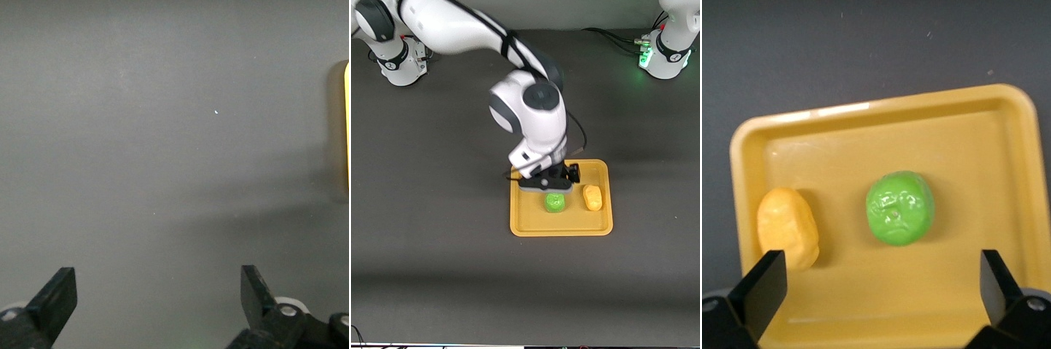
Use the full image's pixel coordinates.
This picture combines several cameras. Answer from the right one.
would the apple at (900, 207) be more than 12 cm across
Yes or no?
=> no
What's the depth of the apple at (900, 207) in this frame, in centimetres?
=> around 30.5 cm
